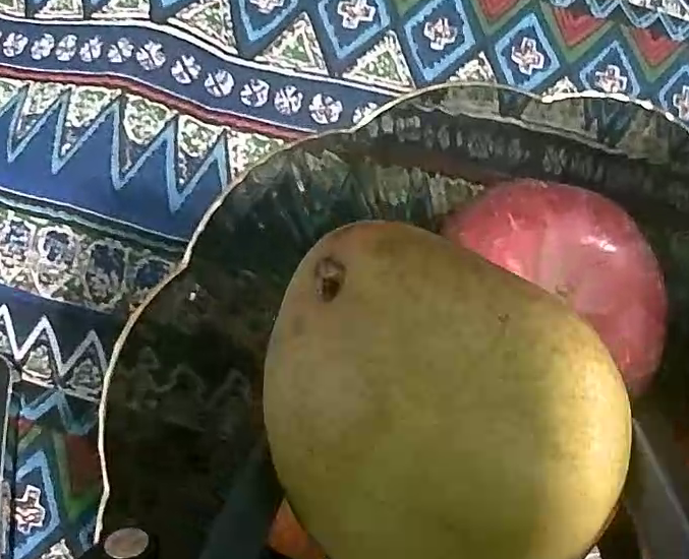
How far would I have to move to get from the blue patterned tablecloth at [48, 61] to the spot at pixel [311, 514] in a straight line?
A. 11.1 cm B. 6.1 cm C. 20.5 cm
C
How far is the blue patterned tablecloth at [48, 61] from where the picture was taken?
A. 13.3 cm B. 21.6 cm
B
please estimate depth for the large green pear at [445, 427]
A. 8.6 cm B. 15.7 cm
A
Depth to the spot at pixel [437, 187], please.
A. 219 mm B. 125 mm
A
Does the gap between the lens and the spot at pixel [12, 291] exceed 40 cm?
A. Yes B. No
B
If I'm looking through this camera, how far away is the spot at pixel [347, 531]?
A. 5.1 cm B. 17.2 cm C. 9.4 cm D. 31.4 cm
C
